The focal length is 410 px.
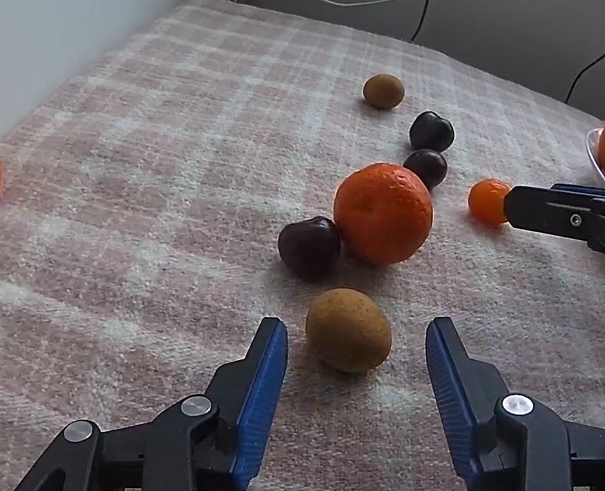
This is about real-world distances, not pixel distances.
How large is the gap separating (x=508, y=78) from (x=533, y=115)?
19.1cm

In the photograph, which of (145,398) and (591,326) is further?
(591,326)

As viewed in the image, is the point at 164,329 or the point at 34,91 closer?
the point at 164,329

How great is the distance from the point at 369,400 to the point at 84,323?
0.335 ft

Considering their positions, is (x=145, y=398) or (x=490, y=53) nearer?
(x=145, y=398)

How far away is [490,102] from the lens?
1.020ft

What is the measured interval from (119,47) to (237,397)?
11.19 inches

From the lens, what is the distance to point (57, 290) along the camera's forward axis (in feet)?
0.442

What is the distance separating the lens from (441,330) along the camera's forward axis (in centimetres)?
10.1

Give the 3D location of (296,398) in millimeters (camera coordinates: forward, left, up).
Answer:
(126, 3, -49)

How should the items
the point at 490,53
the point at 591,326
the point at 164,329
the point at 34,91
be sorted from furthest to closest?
1. the point at 490,53
2. the point at 34,91
3. the point at 591,326
4. the point at 164,329

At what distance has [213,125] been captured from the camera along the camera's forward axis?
0.711 feet

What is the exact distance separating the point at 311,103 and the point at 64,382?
21.0 centimetres

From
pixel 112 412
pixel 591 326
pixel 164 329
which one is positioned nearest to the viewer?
pixel 112 412

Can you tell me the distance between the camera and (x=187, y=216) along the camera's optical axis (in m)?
0.171

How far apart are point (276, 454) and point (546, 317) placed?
13.4 cm

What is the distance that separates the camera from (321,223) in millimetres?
156

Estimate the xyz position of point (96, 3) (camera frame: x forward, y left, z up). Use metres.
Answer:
(0.225, 0.152, 0.164)

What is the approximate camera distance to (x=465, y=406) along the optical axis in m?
0.075

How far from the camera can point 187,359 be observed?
0.424ft

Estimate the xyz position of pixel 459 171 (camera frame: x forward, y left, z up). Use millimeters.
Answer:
(232, -94, 45)

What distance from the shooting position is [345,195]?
0.159 meters

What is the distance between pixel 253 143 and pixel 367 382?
135mm
